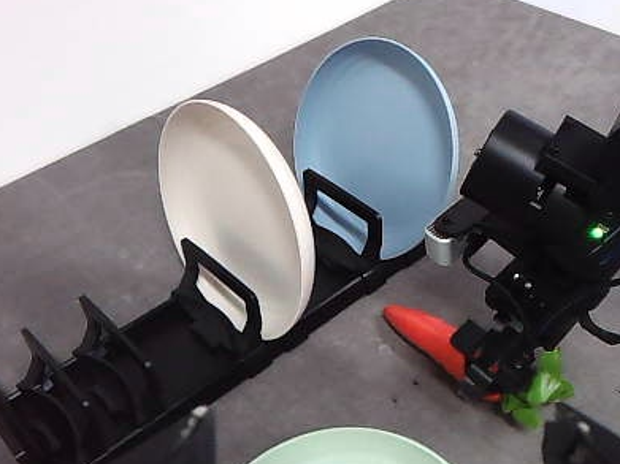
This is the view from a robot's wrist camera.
<question>Range to the spot at (539, 301)?</question>
<answer>0.450 metres</answer>
<question>Compute the depth of the spot at (352, 209) in camera coordinates.</question>
<answer>0.662 metres</answer>
<question>Can you measure the spot at (327, 83) to the spot at (213, 73)?</question>
<answer>0.338 metres</answer>
<question>By how much does the camera's distance to the spot at (213, 73) exceed its distance to the spot at (359, 439)?</question>
<answer>0.471 metres</answer>
<question>distance camera the spot at (349, 154)</question>
<answer>0.699 metres</answer>
